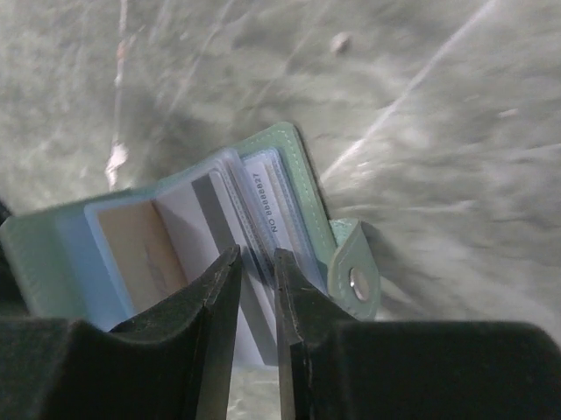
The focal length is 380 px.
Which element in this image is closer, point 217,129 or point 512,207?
point 512,207

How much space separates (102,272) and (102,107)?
111 millimetres

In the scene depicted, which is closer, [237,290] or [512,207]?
[512,207]

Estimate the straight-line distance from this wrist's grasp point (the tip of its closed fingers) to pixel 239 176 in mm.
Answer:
34

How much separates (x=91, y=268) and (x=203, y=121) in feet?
0.258

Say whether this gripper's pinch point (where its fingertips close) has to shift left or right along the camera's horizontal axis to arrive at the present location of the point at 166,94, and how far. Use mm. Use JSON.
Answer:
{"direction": "left", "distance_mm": 45}

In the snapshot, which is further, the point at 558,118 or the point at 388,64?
the point at 388,64

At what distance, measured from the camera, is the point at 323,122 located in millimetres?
139

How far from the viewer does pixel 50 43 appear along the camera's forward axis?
227mm

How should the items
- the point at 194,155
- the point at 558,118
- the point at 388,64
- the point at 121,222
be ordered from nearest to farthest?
1. the point at 558,118
2. the point at 388,64
3. the point at 121,222
4. the point at 194,155

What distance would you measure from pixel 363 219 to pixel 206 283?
0.214ft

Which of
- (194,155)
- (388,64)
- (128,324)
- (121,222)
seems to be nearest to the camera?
(128,324)

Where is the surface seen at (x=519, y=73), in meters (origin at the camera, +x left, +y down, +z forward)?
(-0.064, -0.037, 0.103)

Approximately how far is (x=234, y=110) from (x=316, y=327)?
0.365ft

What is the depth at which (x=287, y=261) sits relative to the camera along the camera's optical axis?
12.8cm

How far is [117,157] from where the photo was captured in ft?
0.717

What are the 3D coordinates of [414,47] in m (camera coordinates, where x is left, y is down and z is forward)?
(-0.040, -0.049, 0.115)

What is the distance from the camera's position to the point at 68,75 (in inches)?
8.85

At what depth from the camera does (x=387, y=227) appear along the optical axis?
13.6cm

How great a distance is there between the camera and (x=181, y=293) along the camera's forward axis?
0.096m

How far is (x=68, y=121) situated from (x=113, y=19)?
0.082m

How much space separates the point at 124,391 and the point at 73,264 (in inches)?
4.48

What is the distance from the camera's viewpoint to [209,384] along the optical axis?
0.078 m

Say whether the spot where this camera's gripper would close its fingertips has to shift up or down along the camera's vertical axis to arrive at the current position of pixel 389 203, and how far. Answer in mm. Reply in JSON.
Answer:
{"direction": "up", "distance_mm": 20}

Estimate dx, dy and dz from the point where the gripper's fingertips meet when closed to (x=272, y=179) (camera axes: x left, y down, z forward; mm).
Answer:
(-6, -30, 2)

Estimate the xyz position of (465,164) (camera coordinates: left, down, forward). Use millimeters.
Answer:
(-56, -14, 116)

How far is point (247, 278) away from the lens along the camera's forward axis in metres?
0.161
